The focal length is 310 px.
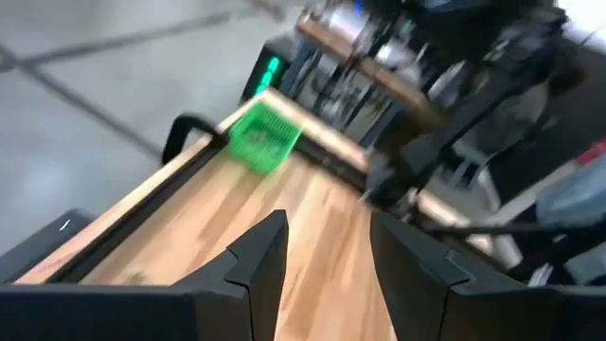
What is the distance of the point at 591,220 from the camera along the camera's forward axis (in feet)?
2.012

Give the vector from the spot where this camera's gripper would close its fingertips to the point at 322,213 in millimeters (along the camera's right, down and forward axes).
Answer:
(24, 61, 496)

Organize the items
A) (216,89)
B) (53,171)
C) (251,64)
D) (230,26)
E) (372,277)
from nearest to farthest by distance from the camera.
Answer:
(372,277) < (53,171) < (216,89) < (251,64) < (230,26)

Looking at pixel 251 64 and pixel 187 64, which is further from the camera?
pixel 251 64

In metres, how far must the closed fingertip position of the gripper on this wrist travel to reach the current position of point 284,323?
0.358

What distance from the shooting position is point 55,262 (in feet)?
1.059

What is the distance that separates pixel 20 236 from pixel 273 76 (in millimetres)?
1650

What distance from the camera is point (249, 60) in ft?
9.580

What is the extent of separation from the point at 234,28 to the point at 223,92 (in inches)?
51.35

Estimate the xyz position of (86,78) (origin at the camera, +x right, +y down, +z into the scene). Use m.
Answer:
(-1.246, -0.542, 1.733)

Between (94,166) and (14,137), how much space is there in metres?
0.313

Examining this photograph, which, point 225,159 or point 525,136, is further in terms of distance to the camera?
point 525,136

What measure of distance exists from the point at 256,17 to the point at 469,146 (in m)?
3.032

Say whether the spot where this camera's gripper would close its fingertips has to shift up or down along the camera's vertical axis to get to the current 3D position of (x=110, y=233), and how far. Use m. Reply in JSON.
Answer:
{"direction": "down", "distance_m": 0.056}

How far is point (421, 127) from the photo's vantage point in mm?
1646

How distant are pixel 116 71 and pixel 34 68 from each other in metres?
0.403

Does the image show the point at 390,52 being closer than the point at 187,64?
Yes

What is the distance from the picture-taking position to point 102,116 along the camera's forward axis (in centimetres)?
159.7

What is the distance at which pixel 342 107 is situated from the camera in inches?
111.53

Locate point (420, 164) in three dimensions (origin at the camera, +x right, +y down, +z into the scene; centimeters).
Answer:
(24.1, -1.8, 63.6)

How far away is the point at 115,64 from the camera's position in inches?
76.40

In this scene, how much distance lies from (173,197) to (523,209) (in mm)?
3509

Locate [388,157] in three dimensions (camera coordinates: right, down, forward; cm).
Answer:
(23.0, -4.2, 84.3)

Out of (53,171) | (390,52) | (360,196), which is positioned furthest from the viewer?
(390,52)

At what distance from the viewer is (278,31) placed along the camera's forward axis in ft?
12.545

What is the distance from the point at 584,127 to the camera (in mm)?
2820

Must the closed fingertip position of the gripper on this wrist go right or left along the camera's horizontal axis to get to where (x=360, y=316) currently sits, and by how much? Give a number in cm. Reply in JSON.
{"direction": "right", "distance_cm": 7.7}
